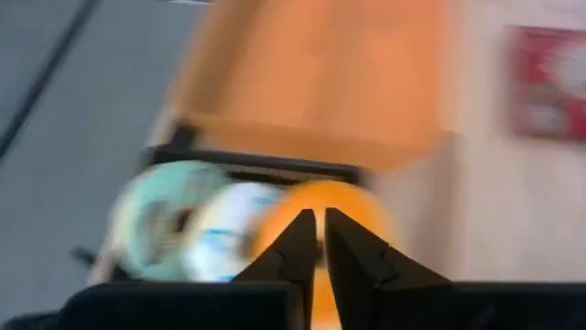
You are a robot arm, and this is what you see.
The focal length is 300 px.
[request] Pixel (119,181) closer than 200 centimeters to the lens? Reply YES or NO.
[reply] YES
[request] depth from camera for pixel (279,222)
(Unit: centimeters)
[reply] 15.9 centimeters
[request] what is distance of pixel (565,87) to the camera
(Unit: centimeters)
[reply] 23.3 centimeters
[request] Tell me if pixel (353,38) is farther away than pixel (520,125). Reply YES or NO.
[reply] YES
[request] Distance of pixel (227,162) from the lens in centimeters?
[reply] 20.6 centimeters
[request] What's the range from the camera to pixel (15,280) in centimeters?
[reply] 96.2 centimeters
